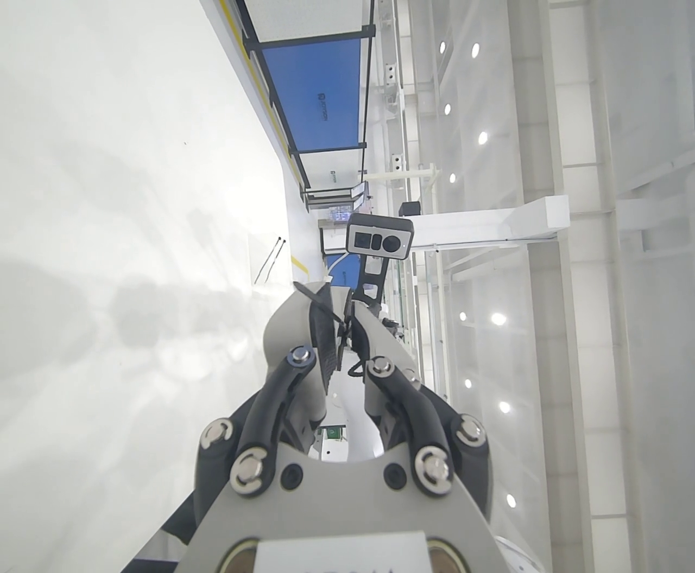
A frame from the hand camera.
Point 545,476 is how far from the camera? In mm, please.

2773

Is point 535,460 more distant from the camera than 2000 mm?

Yes.

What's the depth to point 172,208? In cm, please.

24.7

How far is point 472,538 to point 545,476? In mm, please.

4091

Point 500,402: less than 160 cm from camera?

No.

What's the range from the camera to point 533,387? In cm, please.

298.8

